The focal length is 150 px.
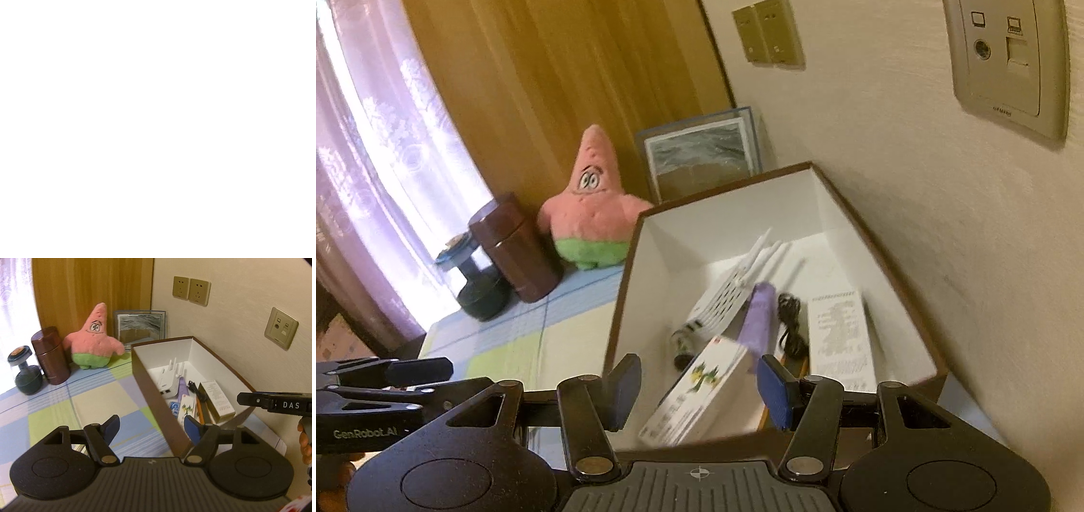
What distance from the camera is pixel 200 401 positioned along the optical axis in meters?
0.418

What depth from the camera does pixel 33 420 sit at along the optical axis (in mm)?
337

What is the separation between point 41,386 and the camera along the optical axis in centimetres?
44.9

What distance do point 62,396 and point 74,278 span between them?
1.398ft

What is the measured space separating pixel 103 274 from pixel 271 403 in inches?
24.42

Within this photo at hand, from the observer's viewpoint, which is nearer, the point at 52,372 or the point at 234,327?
the point at 234,327

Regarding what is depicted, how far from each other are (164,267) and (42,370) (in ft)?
2.136

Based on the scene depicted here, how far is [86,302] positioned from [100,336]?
16.1 cm

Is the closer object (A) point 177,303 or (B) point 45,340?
(B) point 45,340

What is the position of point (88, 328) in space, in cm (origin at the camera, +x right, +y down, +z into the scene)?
(-23.4, -19.6, 47.0)

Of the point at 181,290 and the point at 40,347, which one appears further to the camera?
the point at 181,290

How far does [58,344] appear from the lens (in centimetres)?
40.7

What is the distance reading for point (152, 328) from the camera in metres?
0.593

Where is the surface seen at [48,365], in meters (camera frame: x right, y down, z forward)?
(-0.355, -0.058, 0.406)

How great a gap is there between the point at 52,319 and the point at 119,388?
0.366 m

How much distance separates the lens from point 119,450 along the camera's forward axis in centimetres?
31.8

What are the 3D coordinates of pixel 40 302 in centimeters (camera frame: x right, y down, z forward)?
(-39.3, -28.0, 33.6)

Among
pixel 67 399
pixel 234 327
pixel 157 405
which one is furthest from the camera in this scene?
pixel 67 399

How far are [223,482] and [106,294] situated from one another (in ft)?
2.055

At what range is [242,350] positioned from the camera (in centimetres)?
38.0

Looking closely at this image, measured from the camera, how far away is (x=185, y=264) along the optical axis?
15.54 inches

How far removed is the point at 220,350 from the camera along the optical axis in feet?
1.473

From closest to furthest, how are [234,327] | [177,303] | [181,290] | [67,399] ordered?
[234,327]
[67,399]
[181,290]
[177,303]
